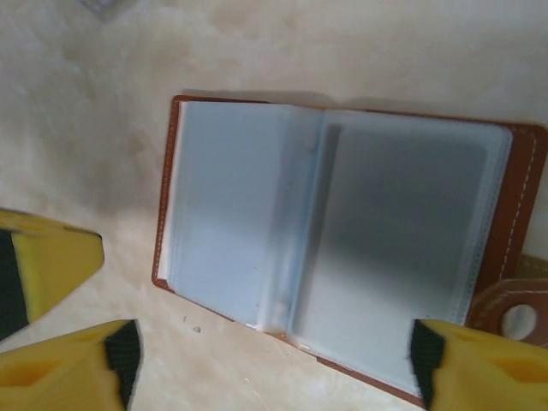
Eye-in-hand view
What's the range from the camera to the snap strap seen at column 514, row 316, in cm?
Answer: 10.5
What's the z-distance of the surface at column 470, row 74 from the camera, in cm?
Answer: 11.4
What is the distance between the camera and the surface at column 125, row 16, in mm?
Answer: 196
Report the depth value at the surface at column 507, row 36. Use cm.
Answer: 10.9
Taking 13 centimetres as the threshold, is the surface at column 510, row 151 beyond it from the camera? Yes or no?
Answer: No.
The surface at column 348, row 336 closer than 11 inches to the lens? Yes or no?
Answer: Yes.
